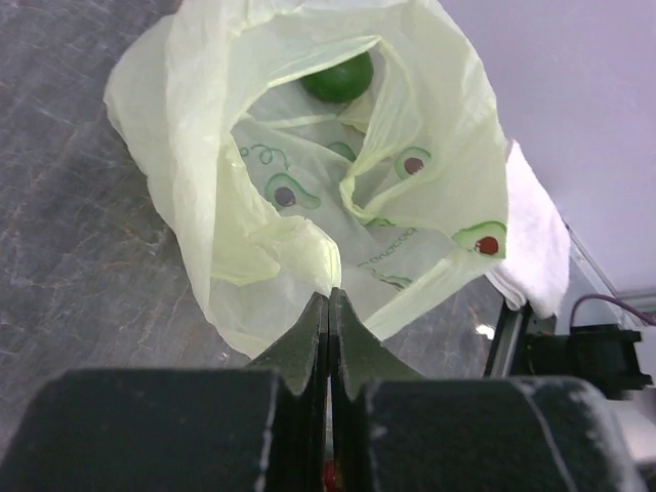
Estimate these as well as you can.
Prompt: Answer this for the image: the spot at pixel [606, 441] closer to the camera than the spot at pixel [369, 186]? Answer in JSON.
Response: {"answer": true}

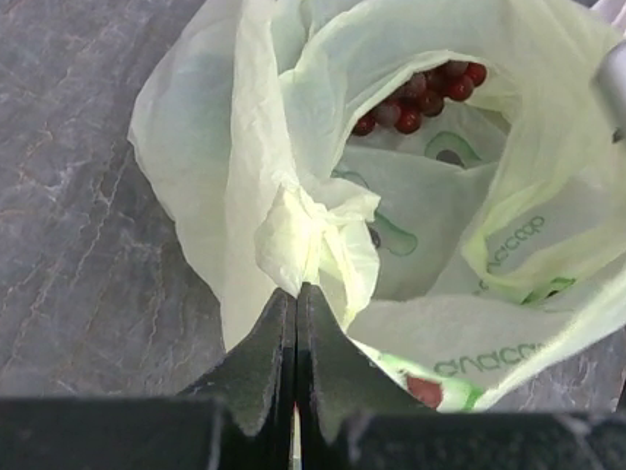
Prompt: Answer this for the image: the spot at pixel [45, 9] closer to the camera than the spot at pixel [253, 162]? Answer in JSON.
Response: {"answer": false}

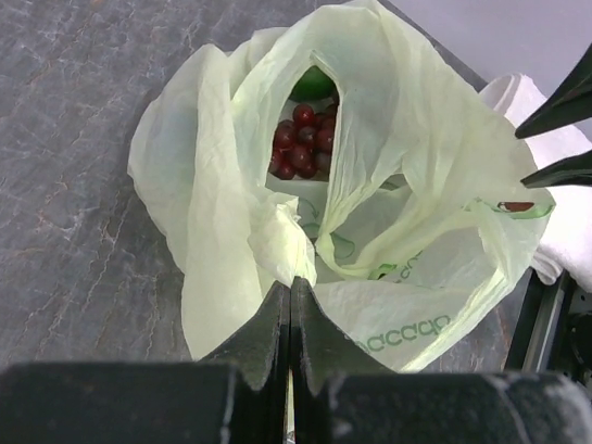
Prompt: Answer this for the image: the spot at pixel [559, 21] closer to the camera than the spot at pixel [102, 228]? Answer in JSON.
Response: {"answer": false}

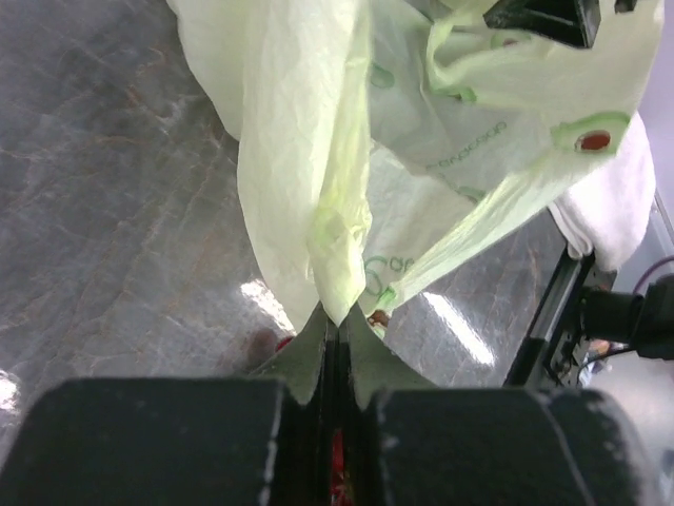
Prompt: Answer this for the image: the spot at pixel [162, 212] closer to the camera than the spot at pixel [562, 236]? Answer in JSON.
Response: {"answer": true}

